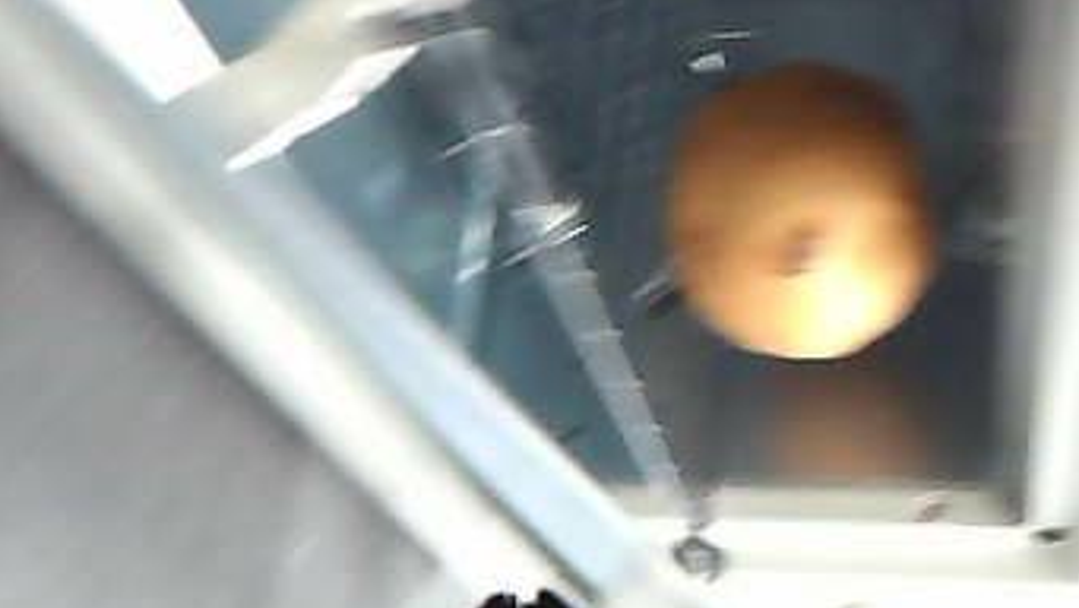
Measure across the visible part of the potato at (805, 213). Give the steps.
True size ≈ 5.7 cm
Endpoints: (665, 209), (931, 217)
Apparent size = √((931 − 665)² + (217 − 209)²) = 266 px
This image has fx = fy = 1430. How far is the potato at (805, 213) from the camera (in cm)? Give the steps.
Distance from the camera = focal length × true size ÷ apparent size = 1430 × 5.7 ÷ 266 = 30.6 cm
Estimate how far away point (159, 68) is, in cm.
22.1
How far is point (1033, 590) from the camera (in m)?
0.370
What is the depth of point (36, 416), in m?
0.284
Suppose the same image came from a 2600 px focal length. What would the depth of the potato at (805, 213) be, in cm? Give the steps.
Distance from the camera = focal length × true size ÷ apparent size = 2600 × 5.7 ÷ 266 = 55.7 cm
